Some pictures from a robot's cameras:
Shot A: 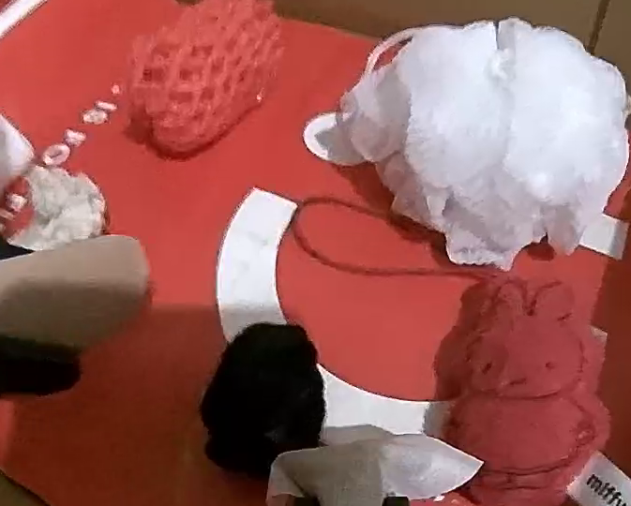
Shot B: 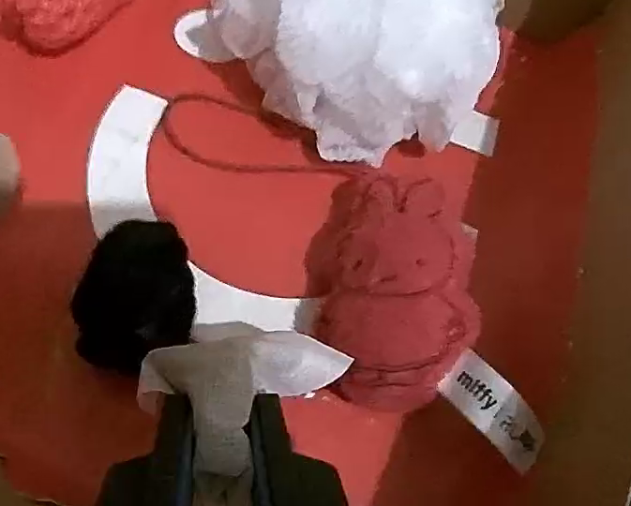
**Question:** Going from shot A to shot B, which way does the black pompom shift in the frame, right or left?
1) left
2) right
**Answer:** 1) left

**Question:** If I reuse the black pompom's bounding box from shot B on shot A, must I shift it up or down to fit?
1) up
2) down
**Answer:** 2) down

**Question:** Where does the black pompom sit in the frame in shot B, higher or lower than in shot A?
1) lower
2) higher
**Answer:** 2) higher

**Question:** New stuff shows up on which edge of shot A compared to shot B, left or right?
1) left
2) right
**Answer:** 1) left

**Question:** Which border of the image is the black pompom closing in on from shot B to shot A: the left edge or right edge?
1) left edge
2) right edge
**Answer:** 2) right edge

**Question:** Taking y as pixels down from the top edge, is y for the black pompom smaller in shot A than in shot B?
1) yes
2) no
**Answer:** 2) no

